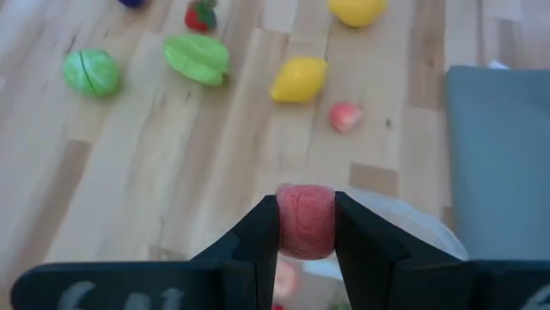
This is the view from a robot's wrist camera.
(1) If this photo is mirrored horizontally, which side of the lemon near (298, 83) will the red strawberry near (201, 21) be on, right or left?
Solution: Right
(2) If you subtract the horizontal image position of the red strawberry near (201, 21) from that of the lemon, measured from the left edge, is the result positive?
Solution: Yes
(3) Were the photo printed and hung upside down on a wall, which of the red strawberry near (201, 21) or the lemon would be seen nearer the ceiling?
Solution: The lemon
